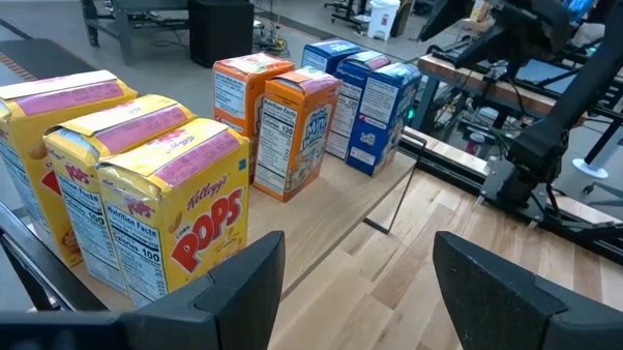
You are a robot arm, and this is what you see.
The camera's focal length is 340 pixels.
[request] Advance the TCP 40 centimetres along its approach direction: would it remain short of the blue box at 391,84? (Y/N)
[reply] N
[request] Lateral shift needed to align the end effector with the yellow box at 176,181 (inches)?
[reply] 3.5 inches left or so.
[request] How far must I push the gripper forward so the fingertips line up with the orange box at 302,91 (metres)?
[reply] Approx. 0.197 metres.
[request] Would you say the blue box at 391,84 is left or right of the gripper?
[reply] Right.
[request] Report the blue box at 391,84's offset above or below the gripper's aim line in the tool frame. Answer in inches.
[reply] Move the gripper 1.5 inches up.
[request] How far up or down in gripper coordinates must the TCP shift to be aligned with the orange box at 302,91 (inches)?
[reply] It's 1.4 inches up in the gripper's frame.
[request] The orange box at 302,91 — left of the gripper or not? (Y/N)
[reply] Y
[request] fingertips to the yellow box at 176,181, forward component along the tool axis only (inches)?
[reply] The yellow box at 176,181 is 2.3 inches ahead.
